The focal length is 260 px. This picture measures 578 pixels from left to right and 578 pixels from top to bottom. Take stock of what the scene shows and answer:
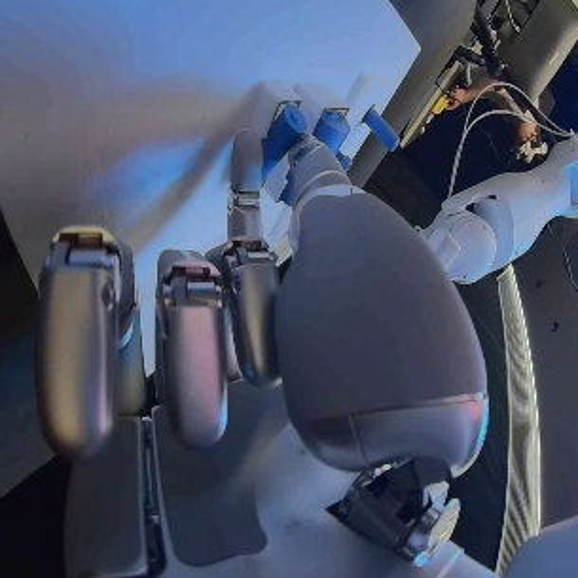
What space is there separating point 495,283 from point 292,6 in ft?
12.102

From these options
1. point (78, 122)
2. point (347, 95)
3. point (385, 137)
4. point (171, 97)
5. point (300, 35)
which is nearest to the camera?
point (78, 122)

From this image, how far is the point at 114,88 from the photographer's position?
0.177 ft

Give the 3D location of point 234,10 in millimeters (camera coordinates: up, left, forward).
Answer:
(75, 19, 63)

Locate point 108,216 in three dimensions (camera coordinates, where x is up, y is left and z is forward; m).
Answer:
(0.021, 0.075, 0.088)

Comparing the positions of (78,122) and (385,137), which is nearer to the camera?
(78,122)

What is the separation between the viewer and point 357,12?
0.348 ft

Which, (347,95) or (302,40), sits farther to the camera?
(347,95)

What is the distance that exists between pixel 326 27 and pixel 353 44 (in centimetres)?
4.0

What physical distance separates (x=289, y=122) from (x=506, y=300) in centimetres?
352.3

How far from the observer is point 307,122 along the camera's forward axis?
0.125 meters

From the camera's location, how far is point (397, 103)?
33.6 centimetres

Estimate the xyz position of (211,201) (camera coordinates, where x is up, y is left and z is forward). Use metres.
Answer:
(0.040, 0.046, 0.142)

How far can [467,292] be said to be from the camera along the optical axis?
208.3 cm

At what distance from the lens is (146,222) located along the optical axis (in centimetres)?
11.0

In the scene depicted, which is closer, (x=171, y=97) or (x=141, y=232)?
(x=171, y=97)

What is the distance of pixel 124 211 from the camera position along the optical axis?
9.3 cm

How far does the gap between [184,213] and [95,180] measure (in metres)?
0.060

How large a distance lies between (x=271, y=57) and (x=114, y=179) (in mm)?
79

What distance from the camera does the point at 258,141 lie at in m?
0.109

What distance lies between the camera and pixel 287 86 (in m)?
0.111

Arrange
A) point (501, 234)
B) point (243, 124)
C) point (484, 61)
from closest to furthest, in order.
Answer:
point (243, 124) → point (501, 234) → point (484, 61)
